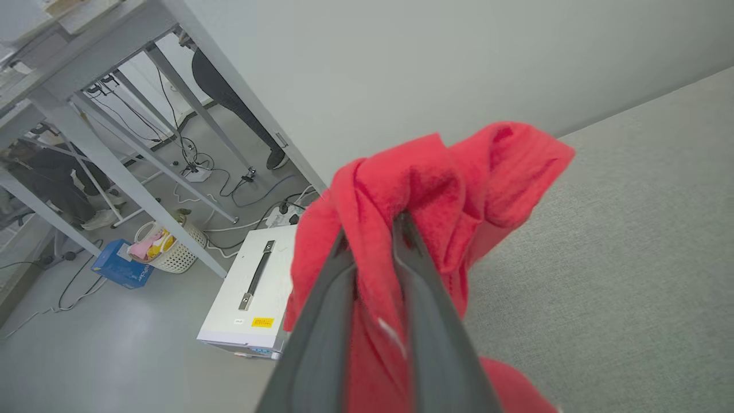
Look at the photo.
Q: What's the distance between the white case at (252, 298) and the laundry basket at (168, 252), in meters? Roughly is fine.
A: 0.59 meters
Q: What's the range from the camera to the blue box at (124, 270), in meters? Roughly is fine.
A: 1.08 meters
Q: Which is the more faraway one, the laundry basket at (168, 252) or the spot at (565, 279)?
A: the laundry basket at (168, 252)
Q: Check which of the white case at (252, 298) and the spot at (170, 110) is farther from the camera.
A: the spot at (170, 110)
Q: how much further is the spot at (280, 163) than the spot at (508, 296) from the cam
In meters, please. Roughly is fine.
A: 1.02 meters
